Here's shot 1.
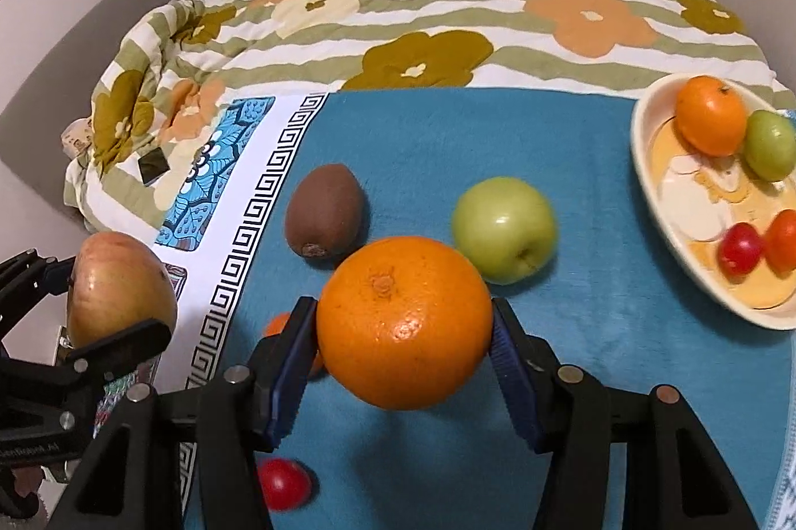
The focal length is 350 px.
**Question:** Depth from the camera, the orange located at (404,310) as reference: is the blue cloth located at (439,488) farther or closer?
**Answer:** farther

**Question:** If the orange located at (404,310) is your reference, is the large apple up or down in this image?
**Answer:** up

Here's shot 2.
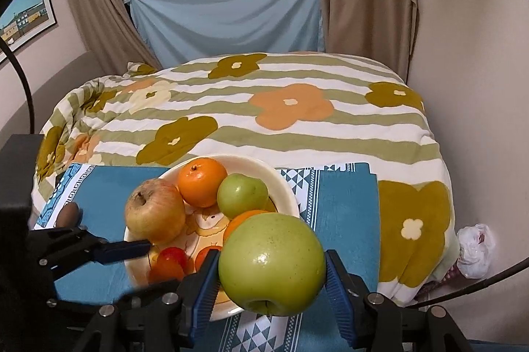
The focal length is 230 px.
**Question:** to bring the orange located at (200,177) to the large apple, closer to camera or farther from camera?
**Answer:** closer

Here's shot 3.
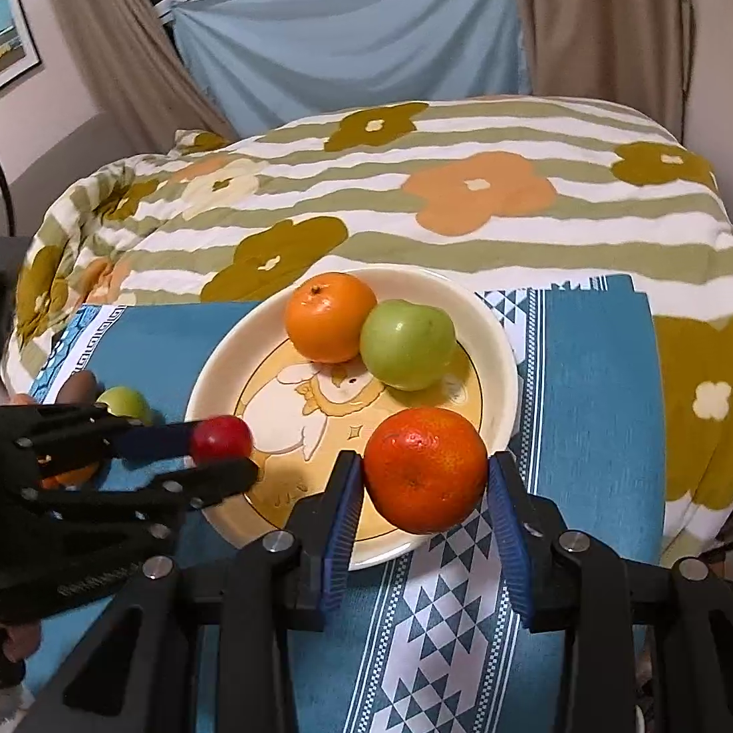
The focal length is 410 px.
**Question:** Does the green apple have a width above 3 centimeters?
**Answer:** yes

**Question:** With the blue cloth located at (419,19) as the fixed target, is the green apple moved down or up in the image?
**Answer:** up

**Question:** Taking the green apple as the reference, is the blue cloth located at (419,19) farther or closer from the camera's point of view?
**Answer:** farther

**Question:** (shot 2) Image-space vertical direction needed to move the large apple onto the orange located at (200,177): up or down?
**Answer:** up

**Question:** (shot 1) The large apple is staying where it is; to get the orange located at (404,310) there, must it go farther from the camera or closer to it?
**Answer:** farther

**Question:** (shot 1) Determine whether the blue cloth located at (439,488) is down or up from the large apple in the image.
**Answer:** down

